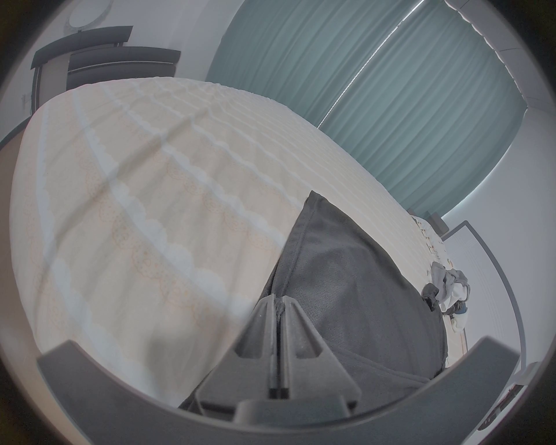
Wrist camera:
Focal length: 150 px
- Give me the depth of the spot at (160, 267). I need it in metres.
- 0.085 m
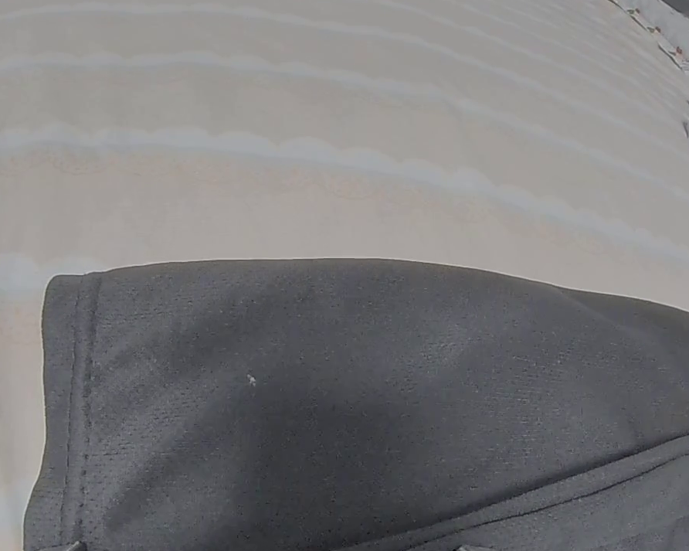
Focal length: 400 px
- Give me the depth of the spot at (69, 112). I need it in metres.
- 0.169 m
